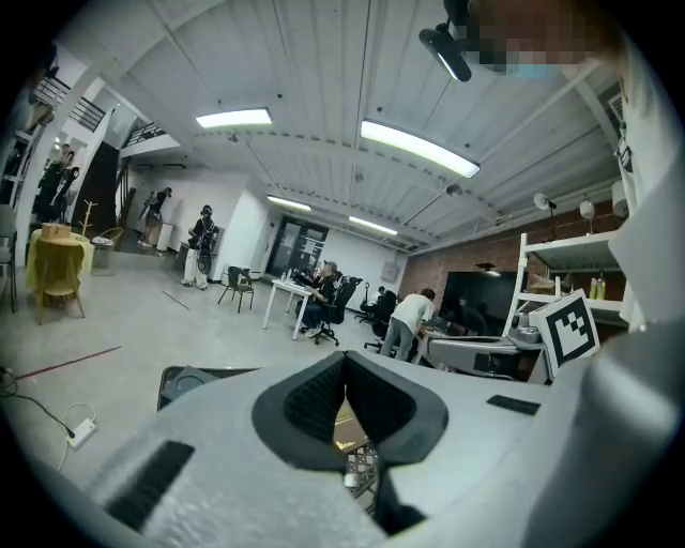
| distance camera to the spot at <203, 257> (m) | 2.75 |
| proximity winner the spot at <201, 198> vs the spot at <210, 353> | spot at <210, 353> |
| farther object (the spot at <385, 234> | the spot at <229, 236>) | spot at <385, 234> |
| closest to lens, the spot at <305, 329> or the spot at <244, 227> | spot at <305, 329> |
